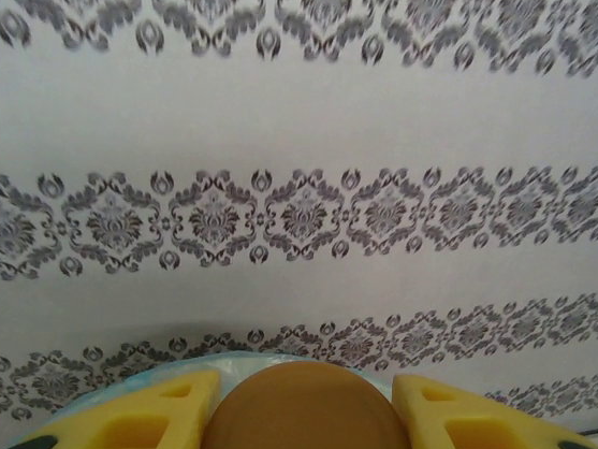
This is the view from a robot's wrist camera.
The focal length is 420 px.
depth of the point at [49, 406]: 319 millimetres
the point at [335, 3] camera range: 225 millimetres
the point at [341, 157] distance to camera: 271 millimetres
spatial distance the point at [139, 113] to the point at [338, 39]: 116 millimetres
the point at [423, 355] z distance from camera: 396 millimetres
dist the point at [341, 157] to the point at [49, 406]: 290 millimetres
